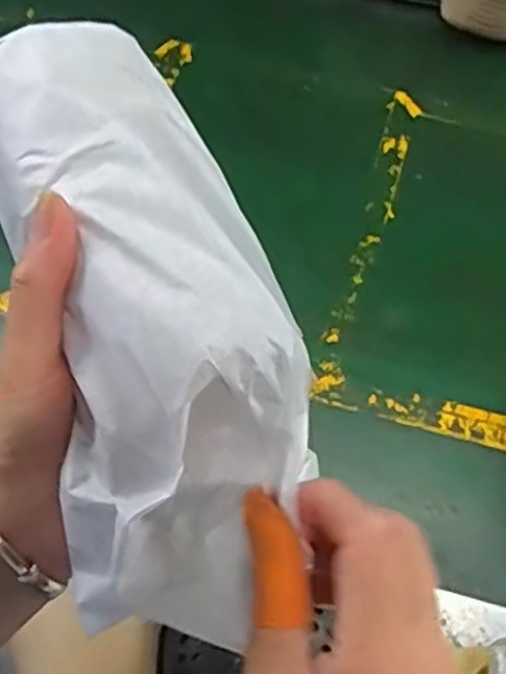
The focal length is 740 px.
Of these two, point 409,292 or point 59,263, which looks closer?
point 59,263

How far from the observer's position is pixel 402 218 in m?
0.85

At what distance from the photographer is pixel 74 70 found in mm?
302

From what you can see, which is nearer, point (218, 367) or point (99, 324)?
point (218, 367)

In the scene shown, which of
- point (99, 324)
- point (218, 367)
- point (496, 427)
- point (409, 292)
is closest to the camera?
point (218, 367)

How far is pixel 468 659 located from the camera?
0.53m

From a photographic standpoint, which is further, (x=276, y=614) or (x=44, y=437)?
(x=44, y=437)

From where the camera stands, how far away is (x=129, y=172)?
272mm

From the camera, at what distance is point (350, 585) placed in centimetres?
21.6

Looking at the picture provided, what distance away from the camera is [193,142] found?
31.9 cm

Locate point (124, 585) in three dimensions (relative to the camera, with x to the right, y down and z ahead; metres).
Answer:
(-0.043, 0.085, 0.244)

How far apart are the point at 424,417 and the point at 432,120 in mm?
408

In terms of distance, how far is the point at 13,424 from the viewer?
0.26 meters

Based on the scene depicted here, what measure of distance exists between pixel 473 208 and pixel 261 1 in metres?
0.40

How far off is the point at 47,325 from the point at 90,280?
0.081ft

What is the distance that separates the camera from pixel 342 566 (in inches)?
8.62

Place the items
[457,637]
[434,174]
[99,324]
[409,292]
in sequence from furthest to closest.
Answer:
[434,174] > [409,292] > [457,637] > [99,324]

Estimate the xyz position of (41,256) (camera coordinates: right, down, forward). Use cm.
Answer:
(-7.2, -2.6, 26.0)

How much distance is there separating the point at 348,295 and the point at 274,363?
57.5 centimetres

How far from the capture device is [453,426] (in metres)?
0.71

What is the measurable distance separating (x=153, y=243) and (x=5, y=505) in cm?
10.7

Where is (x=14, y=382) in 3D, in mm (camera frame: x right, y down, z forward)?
(-83, 17, 262)

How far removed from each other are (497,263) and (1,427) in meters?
0.67
